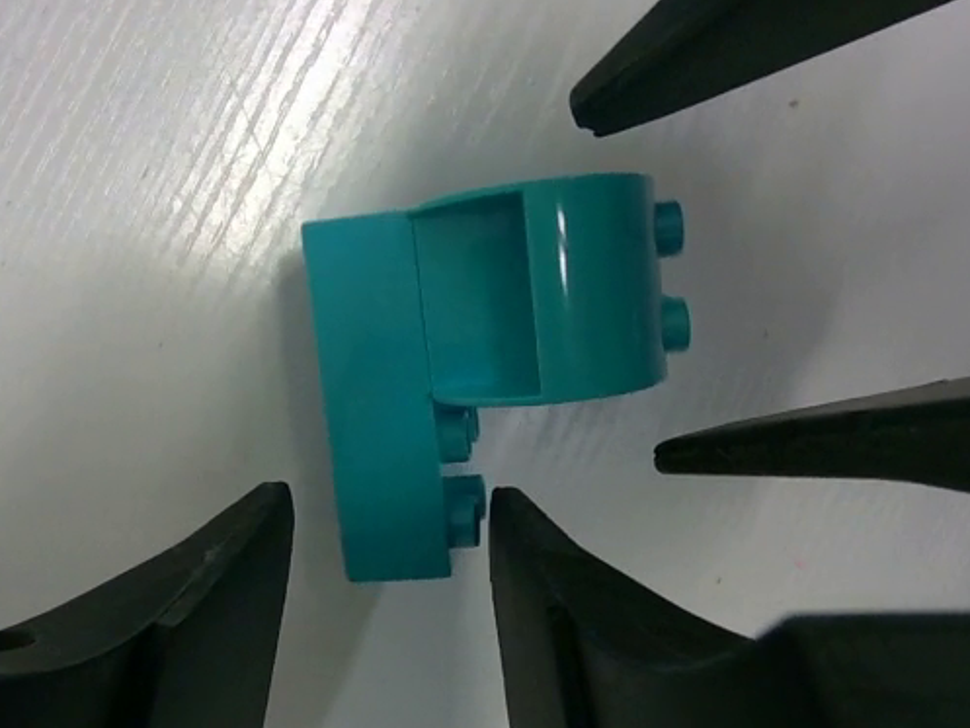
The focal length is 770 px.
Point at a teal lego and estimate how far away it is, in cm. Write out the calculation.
Pixel: (510, 293)
Endpoints: (325, 400), (664, 356)
Size in the image = sqrt((664 - 325)^2 + (400 - 356)^2) = 342 px
Real size: about 5.4 cm
Depth = focal length * real size / size in the image = 770 * 5.4 / 342 = 12.2 cm
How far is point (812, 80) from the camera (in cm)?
17.9
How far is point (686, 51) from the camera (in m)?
0.102
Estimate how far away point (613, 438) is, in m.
0.176
